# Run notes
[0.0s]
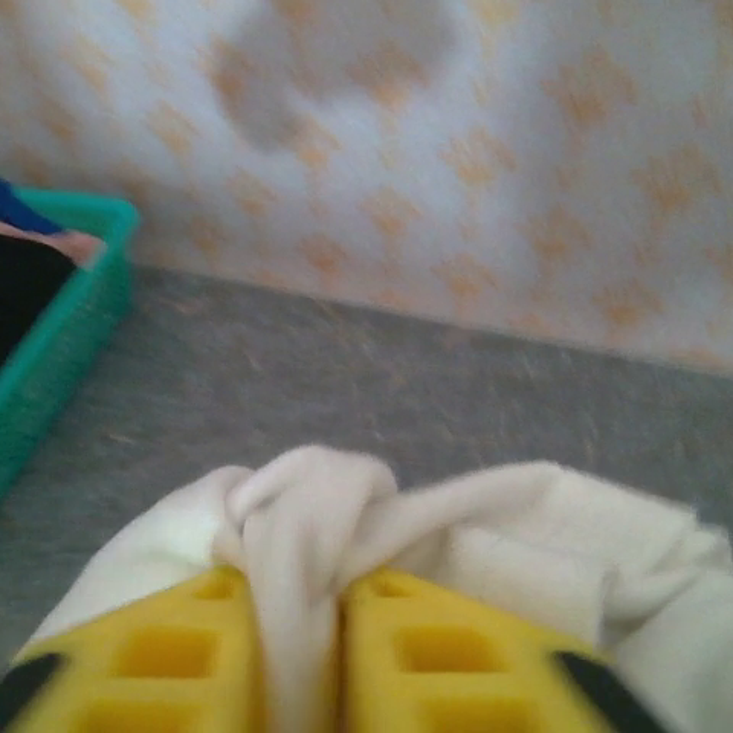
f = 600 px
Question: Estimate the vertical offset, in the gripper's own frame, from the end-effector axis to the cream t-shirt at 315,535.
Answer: 1.3 cm up in the tool frame.

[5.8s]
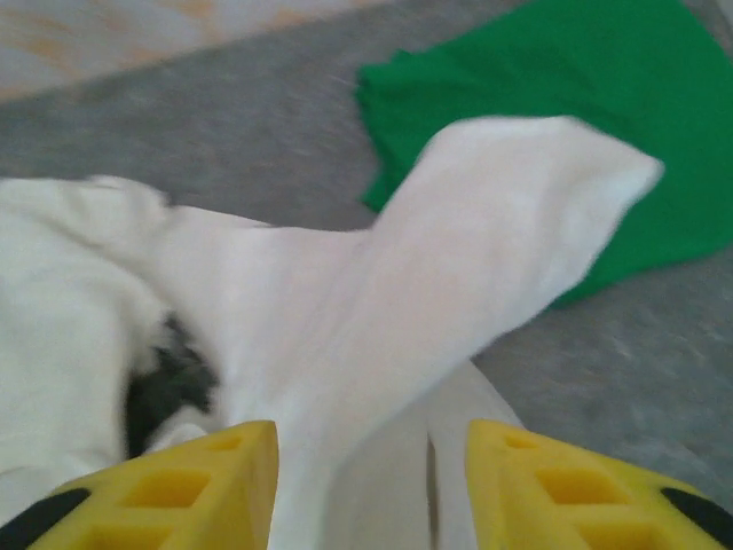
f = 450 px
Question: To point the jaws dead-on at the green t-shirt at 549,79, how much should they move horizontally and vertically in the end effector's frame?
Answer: Needs 12.5 cm to the right and 5.7 cm up to point at the green t-shirt at 549,79.

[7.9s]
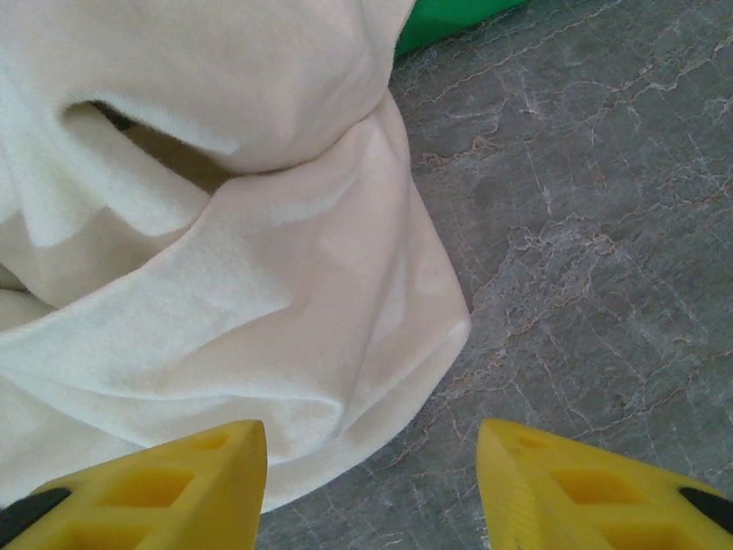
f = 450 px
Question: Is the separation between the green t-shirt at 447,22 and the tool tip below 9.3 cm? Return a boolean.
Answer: False

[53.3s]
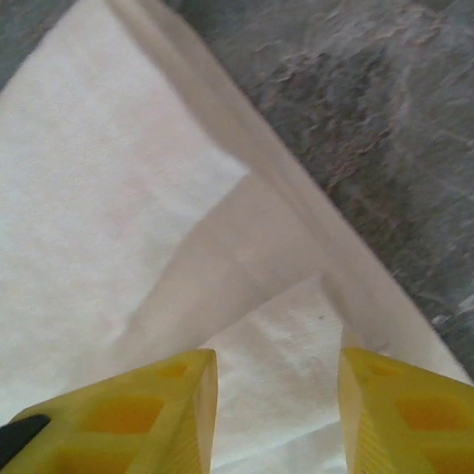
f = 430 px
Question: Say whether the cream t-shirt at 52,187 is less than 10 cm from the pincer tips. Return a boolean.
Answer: True

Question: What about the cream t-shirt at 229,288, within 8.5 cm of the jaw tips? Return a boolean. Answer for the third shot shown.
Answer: True

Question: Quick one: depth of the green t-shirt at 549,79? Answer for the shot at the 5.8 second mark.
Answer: The camera is 31.1 cm from the green t-shirt at 549,79.

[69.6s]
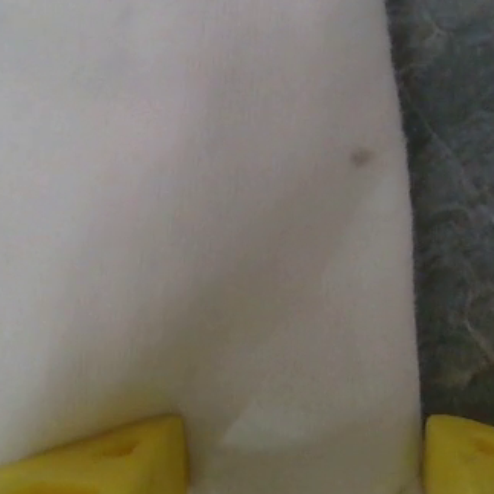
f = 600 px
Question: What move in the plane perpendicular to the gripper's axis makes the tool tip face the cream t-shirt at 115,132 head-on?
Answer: 2.9 cm to the left and 4.4 cm up, then it's aligned.

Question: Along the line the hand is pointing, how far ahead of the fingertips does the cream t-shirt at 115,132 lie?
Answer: The cream t-shirt at 115,132: 2.0 cm.

